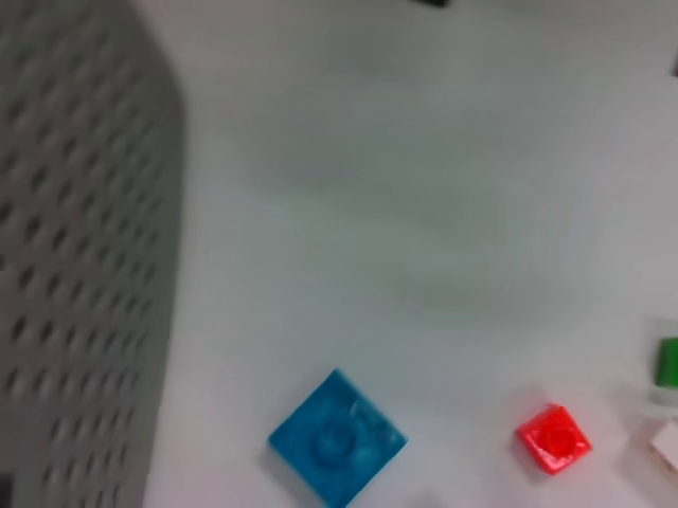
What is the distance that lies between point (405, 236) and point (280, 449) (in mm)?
82

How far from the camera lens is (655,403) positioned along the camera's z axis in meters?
0.208

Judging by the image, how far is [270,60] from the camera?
0.236 metres

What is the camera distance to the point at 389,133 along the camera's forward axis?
22.9 cm

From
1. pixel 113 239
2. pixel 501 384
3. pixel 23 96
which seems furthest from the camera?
pixel 501 384

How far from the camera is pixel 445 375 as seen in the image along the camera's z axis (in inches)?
8.40

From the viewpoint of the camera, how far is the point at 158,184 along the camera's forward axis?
0.630 feet

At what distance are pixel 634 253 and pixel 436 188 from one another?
68 millimetres

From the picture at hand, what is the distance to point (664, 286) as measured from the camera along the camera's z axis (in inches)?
8.45

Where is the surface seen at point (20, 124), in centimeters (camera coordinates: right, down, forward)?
(-5.7, -2.5, 12.0)

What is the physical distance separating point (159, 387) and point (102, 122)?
0.090 metres

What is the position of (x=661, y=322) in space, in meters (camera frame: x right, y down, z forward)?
(0.107, 0.021, 0.213)

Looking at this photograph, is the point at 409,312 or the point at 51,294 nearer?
the point at 51,294

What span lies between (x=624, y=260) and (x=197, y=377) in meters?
0.148

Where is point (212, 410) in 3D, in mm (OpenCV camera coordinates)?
(-40, 51, 216)

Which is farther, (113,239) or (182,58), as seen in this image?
(182,58)

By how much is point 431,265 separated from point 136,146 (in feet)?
0.338

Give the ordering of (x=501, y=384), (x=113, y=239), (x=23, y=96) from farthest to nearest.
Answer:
(x=501, y=384), (x=113, y=239), (x=23, y=96)

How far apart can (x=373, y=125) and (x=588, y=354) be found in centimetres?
10.6

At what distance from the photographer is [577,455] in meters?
0.199

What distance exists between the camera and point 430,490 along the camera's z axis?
20.8 centimetres

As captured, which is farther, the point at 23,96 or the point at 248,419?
the point at 248,419

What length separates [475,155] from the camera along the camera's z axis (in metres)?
0.226
